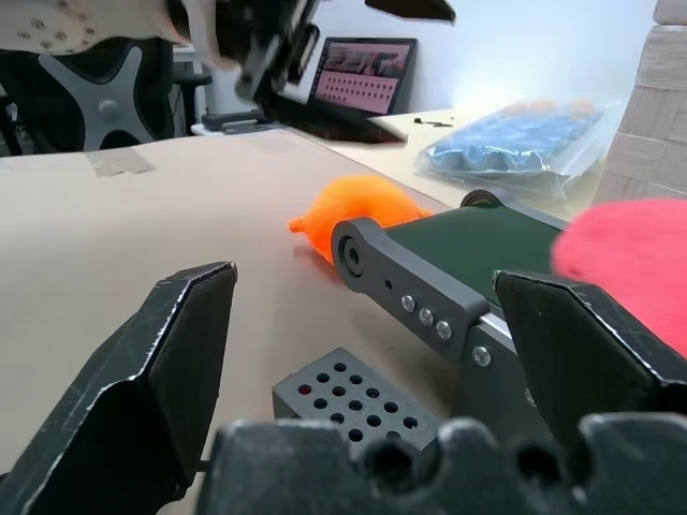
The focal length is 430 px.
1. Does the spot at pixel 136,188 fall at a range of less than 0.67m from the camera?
yep
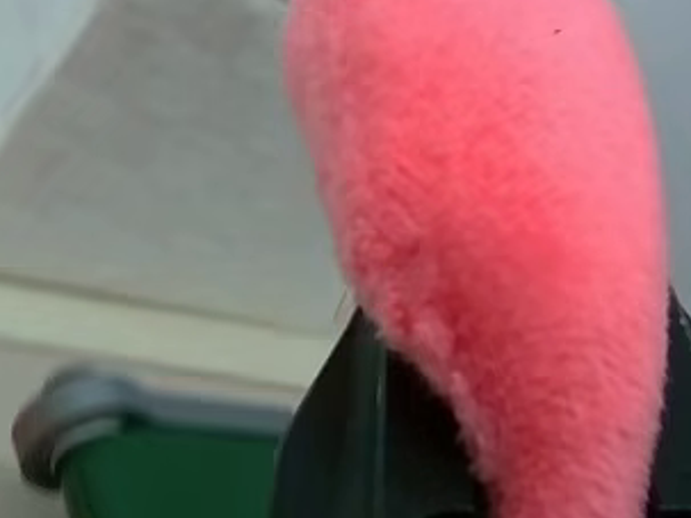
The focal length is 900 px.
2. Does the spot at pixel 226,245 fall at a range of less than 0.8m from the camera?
yep
